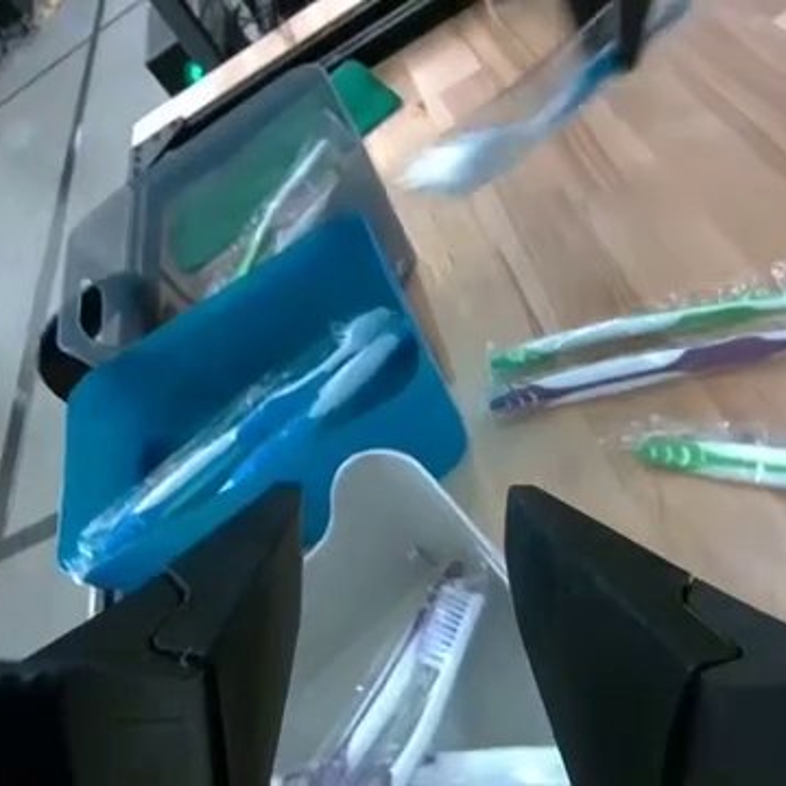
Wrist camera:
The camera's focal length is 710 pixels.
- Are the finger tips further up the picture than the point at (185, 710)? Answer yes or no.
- Yes.
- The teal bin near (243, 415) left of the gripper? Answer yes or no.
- Yes
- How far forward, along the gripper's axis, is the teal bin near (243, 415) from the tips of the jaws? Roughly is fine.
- Approximately 217 mm.
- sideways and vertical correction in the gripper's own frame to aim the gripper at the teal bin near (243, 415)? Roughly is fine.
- Go 65 mm left and 67 mm down.
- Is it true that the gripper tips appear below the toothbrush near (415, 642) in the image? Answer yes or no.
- No.
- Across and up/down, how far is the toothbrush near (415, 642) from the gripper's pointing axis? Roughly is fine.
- You'd move 11 mm right and 113 mm down.
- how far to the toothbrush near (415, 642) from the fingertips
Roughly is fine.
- 159 mm, roughly.
